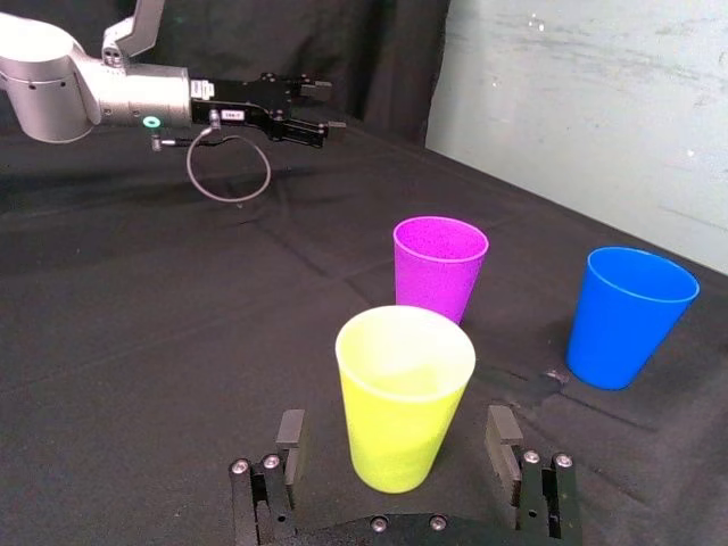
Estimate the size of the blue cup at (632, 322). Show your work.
Physical span ≈ 9.4 cm
Edges: (618, 388), (648, 253)
Span in the image = √((648 − 618)² + (388 − 253)²) = 138 px
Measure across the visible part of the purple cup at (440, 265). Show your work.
Physical span ≈ 5.5 cm
Edges: (395, 251), (477, 277)
Span in the image = √((477 − 395)² + (277 − 251)²) = 86 px
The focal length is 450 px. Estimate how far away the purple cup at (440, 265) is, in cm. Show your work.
Depth = focal length × physical span ÷ span in the image = 450 × 5.5 ÷ 86 = 28.8 cm
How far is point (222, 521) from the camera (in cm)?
21.6
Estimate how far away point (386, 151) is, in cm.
71.0
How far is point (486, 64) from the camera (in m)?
0.91
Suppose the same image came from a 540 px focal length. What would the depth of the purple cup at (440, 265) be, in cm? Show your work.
Depth = focal length × physical span ÷ span in the image = 540 × 5.5 ÷ 86 = 34.5 cm
